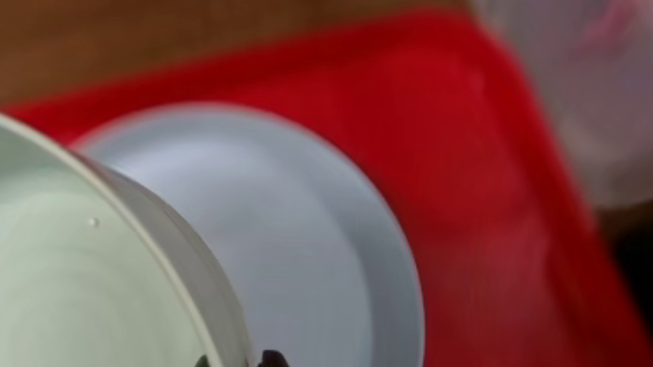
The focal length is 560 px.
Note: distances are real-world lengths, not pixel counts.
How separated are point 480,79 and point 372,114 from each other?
6.1cm

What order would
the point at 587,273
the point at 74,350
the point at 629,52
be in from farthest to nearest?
the point at 629,52 → the point at 587,273 → the point at 74,350

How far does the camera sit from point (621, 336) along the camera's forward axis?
0.272 meters

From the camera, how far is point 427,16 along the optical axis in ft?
0.987

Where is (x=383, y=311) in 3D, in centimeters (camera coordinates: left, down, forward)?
(-2.4, 5.7, 25.5)

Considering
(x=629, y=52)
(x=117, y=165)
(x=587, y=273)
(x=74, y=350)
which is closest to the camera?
(x=74, y=350)

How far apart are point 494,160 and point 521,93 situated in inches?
1.41

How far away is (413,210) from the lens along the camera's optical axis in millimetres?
280

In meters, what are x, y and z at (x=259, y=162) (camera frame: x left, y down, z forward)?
(0.032, -0.010, 0.258)

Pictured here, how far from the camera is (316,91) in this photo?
28.5cm

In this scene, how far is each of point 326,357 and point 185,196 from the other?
9.5cm

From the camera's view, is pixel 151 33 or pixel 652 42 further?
pixel 652 42

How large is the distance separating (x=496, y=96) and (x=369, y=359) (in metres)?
0.149

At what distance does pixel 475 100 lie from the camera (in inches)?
11.90

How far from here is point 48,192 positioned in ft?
0.373

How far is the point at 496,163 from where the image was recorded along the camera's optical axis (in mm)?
295

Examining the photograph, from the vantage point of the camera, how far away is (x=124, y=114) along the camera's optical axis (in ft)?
0.848

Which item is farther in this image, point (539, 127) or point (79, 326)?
point (539, 127)

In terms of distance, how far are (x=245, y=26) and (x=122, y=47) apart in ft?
0.215

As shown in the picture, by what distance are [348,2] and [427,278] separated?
0.152m

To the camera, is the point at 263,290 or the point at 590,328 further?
the point at 590,328

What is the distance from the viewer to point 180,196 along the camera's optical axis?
24.7 centimetres

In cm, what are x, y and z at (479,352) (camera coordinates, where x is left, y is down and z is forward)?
(-6.9, 7.8, 26.8)
